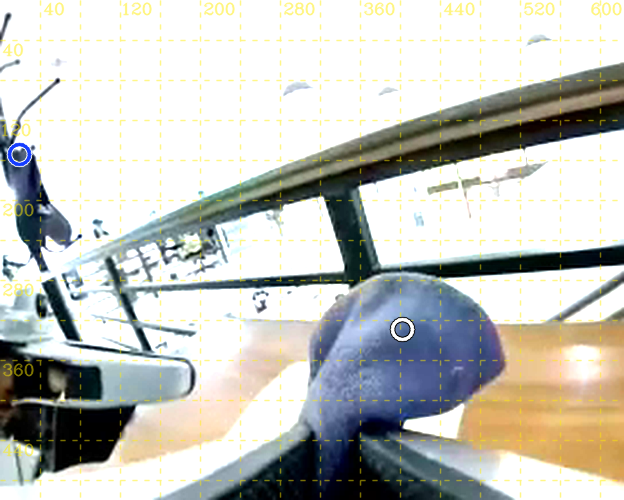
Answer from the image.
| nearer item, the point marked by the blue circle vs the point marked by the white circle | The point marked by the white circle. |
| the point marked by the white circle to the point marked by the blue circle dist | 116.7 cm. |
